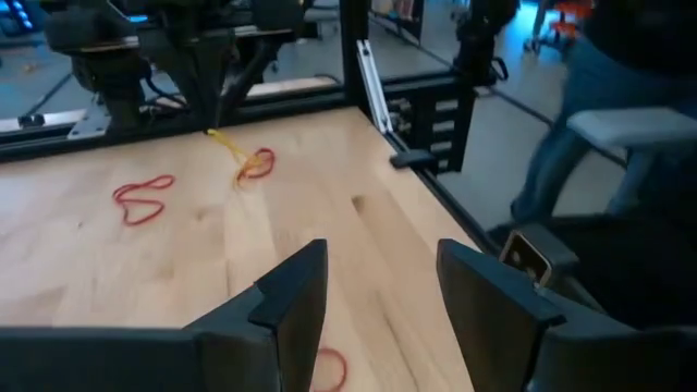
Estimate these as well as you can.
Measured in 3D, the distance from pixel <607, 166> to pixel <24, 186> is 232 cm.
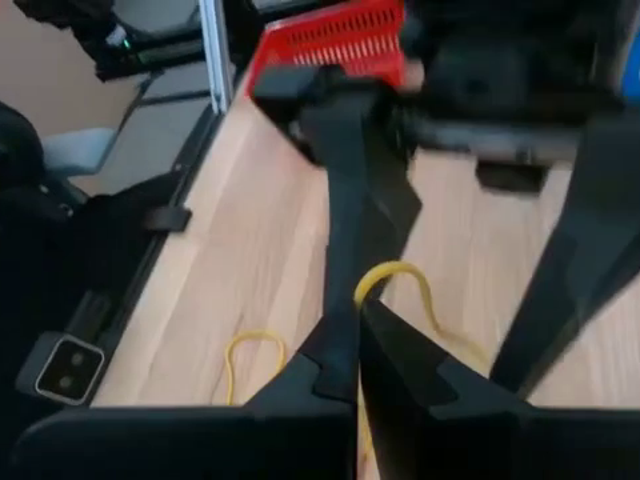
Measured in 3D, the distance from pixel <392, 199> to pixel <519, 150> is 4 cm.
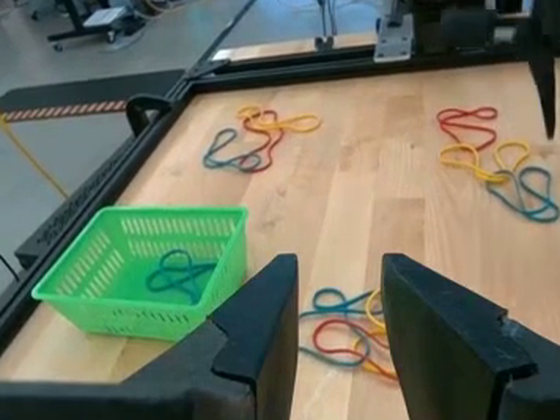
Measured in 3D, the distance from pixel <235, 66> to pixel <477, 313> is 78 cm.
